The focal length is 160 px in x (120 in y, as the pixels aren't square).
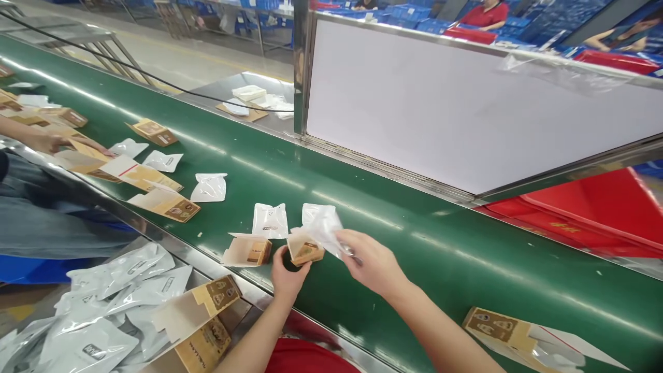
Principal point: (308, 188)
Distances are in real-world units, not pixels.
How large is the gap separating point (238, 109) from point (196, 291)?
35.61 inches

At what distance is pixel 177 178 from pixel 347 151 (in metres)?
0.688

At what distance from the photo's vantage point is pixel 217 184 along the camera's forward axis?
0.568m

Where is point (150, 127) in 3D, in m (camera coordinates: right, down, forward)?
(-0.612, -0.316, 0.636)

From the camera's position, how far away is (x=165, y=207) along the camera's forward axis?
41.4 cm

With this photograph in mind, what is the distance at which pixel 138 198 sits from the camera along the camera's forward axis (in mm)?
397

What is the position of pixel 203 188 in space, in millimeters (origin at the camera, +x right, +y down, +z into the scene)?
(-356, -1, 557)

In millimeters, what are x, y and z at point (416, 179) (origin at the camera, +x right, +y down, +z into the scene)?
(430, -52, 651)

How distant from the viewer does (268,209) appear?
1.689ft

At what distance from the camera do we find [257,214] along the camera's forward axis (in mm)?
500

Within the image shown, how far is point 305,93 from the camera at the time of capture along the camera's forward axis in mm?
536

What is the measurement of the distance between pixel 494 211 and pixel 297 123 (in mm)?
885

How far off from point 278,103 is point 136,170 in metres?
0.811

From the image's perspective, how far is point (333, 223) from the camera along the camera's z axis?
267mm

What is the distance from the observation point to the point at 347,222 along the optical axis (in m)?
0.538

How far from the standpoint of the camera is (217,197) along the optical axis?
0.542 meters

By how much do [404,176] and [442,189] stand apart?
15.1cm
